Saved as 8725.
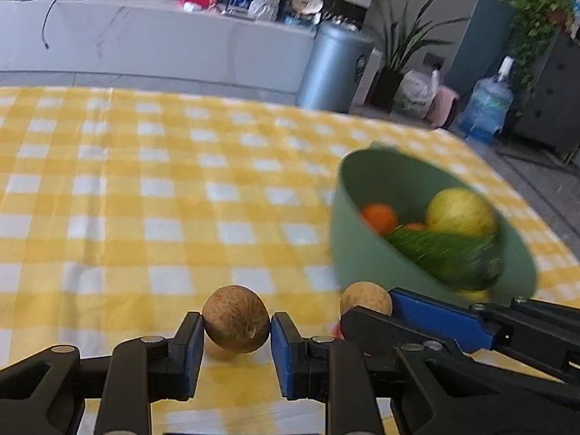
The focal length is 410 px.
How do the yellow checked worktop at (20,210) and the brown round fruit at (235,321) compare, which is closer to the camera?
the brown round fruit

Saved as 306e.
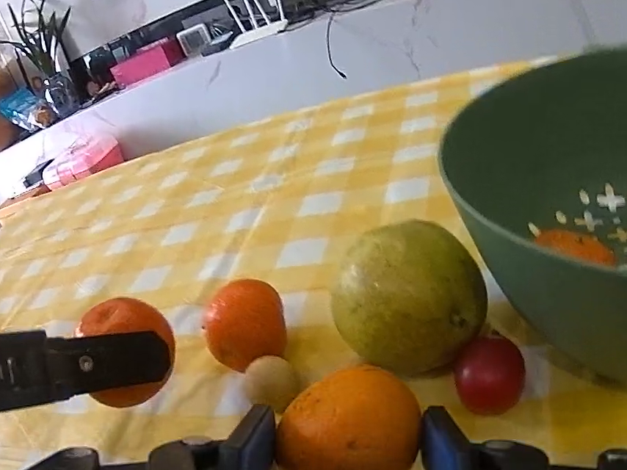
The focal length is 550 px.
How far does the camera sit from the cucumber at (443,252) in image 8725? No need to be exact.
Somewhere near 0.23 m.

